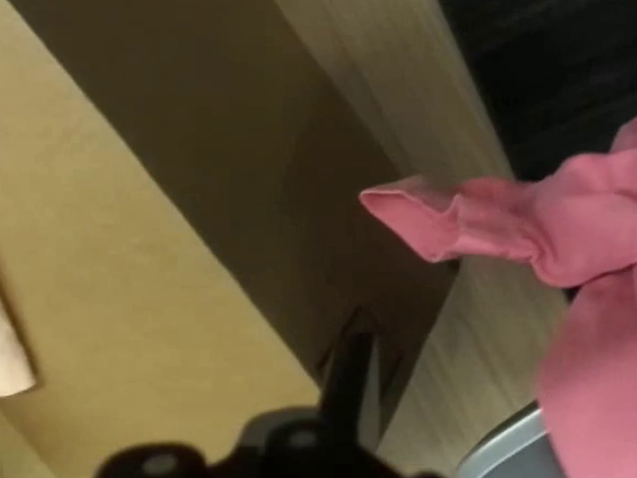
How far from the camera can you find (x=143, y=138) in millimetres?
359

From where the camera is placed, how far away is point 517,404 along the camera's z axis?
24.10 inches

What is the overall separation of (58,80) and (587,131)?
1029 mm

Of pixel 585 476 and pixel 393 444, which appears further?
pixel 393 444

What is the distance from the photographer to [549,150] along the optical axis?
1.254m

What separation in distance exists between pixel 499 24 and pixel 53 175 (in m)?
0.985

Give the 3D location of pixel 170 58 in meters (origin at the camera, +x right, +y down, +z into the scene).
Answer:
(-0.072, -0.090, 0.417)

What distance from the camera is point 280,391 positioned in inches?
14.29

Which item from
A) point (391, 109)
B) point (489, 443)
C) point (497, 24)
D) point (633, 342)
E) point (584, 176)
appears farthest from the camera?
point (497, 24)

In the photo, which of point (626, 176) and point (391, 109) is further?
point (391, 109)

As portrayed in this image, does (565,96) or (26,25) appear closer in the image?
(26,25)

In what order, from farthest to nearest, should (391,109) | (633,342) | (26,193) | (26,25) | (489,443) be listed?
(391,109), (26,193), (26,25), (489,443), (633,342)

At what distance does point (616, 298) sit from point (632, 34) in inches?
41.09

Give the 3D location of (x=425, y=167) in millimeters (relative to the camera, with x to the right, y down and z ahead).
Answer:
(79, -52, 579)

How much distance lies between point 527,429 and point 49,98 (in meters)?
0.236

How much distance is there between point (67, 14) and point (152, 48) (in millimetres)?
48

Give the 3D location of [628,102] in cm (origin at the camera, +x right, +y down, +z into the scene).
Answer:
(47.9, -21.3, 118.6)

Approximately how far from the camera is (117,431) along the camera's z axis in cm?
39.9

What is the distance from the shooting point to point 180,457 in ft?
0.371

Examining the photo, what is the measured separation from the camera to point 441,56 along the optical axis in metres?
0.551

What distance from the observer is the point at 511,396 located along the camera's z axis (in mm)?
612

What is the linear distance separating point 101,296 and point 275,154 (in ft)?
0.410

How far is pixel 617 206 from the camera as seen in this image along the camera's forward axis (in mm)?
245
